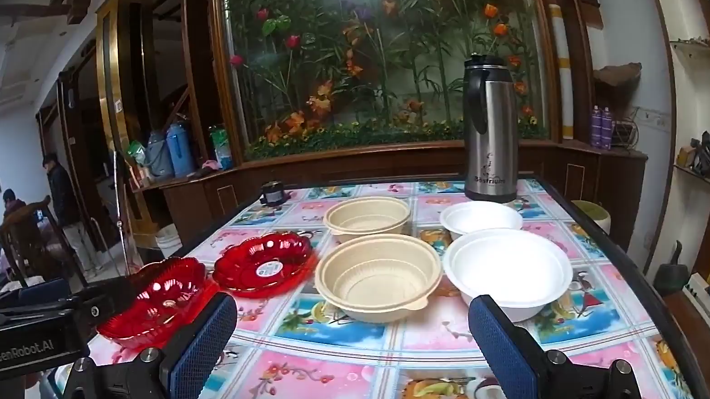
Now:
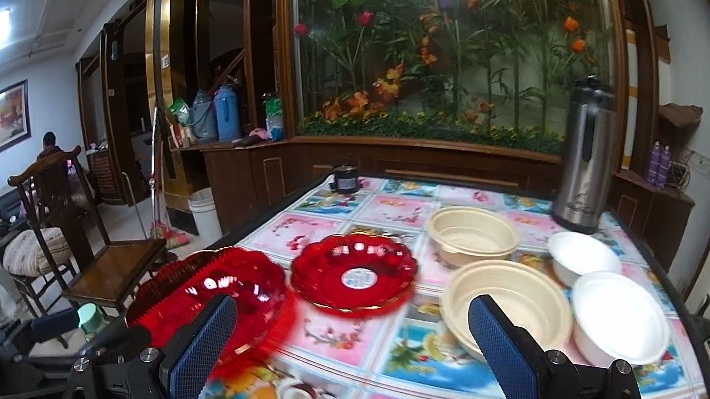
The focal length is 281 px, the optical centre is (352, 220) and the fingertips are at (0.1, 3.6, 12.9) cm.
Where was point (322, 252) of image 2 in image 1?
[242, 253]
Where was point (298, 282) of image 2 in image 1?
[220, 277]
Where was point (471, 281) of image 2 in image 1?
[349, 255]
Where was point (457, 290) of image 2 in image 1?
[332, 264]
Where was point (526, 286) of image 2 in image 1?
[405, 253]
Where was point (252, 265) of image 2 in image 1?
[186, 268]
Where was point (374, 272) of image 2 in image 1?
[281, 262]
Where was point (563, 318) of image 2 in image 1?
[435, 273]
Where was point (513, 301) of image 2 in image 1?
[398, 269]
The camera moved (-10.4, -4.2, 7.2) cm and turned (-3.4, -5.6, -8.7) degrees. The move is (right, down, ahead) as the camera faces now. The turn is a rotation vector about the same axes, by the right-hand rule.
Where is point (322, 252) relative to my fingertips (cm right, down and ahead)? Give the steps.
Match in image 1: (242, 253)
Lens distortion: too large to triangulate
Estimated depth ≈ 39.0 cm
Right of the camera = (x − centre x) × depth / focal length = (322 − 352) × 39.0 / 281 = -4.2 cm
Down from the camera = (y − centre y) × depth / focal length = (252 − 220) × 39.0 / 281 = 4.4 cm
Offset = (right, down, depth) − fingertips = (-4.2, 4.4, 39.0) − (0.1, 3.6, 12.9) = (-4.3, 0.8, 26.1) cm
Between the fingers? no
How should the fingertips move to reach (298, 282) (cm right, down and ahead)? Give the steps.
Match in image 1: (220, 277)
Lens distortion: too large to triangulate
Estimated depth ≈ 32.4 cm
Right of the camera ≈ -6.4 cm
Down from the camera ≈ 7.4 cm
Offset = (right, down, depth) − fingertips = (-6.4, 7.4, 32.4) − (0.1, 3.6, 12.9) = (-6.5, 3.8, 19.5) cm
Between the fingers? no
